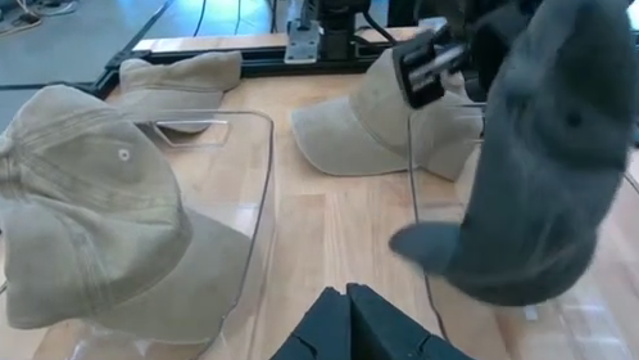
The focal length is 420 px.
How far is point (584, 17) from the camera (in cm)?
17.2
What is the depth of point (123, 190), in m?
0.31
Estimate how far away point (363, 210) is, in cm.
43.7
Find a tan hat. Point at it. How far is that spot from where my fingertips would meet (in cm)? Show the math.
Where the fingertips would meet: at (342, 295), depth: about 11.0 cm
Tan hat: at (127, 262), depth: about 26.4 cm
Ahead = object depth - fingertip depth = 26.4 - 11.0 = 15.4 cm
Right of the fingertips: about -12.2 cm
Down from the fingertips: about 0.6 cm
Total distance = sqrt(ahead^2 + right^2 + down^2) = sqrt(15.4^2 + (-12.2)^2 + 0.6^2) = 19.7 cm
